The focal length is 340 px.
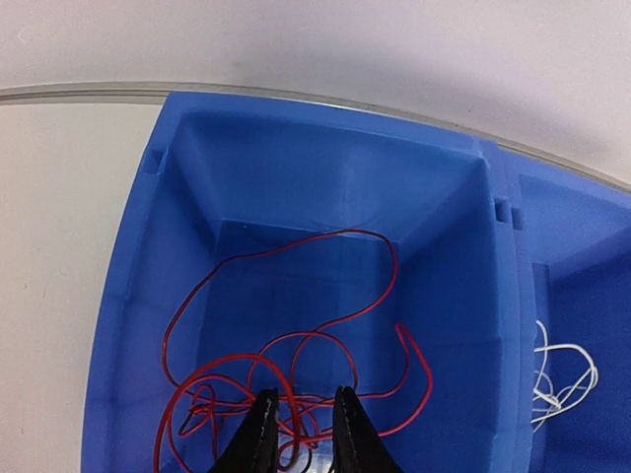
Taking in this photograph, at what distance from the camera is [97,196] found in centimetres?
22.6

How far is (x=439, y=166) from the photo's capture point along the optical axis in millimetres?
144

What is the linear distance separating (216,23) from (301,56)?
0.257ft

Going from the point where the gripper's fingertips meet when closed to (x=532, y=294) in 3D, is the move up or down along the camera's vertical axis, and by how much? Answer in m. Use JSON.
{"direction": "up", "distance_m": 0.027}

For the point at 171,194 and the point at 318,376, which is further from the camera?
the point at 318,376

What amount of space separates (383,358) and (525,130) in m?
0.291

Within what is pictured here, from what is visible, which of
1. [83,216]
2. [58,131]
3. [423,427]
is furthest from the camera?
[58,131]

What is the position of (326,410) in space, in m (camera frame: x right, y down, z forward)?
(0.013, 0.111, 0.188)

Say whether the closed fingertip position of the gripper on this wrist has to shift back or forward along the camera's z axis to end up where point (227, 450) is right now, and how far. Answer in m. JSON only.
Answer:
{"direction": "back", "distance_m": 0.032}

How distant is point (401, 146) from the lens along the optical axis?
136 millimetres

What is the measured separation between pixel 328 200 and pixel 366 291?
0.233 feet

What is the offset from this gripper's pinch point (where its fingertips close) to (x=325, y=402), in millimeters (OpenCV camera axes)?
(12, 52, 95)

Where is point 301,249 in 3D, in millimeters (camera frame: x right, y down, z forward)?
(-3, 13, 225)

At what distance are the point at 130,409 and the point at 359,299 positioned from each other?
155mm

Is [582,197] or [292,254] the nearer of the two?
[582,197]

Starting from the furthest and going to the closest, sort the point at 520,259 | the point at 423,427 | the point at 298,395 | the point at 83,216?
the point at 83,216 > the point at 298,395 > the point at 423,427 > the point at 520,259

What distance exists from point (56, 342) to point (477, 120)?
42.4cm

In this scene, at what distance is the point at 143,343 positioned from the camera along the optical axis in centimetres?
11.3

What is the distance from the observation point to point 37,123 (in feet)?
0.803

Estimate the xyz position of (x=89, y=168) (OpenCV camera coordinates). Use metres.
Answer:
(-0.178, -0.051, 0.234)

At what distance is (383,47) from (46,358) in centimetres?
35.2

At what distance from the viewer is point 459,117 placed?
310 mm

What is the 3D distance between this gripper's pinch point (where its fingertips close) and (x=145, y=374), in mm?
67

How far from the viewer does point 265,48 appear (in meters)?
0.258

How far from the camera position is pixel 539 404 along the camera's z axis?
197 mm

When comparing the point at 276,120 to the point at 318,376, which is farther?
the point at 318,376

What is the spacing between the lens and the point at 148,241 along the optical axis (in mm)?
114
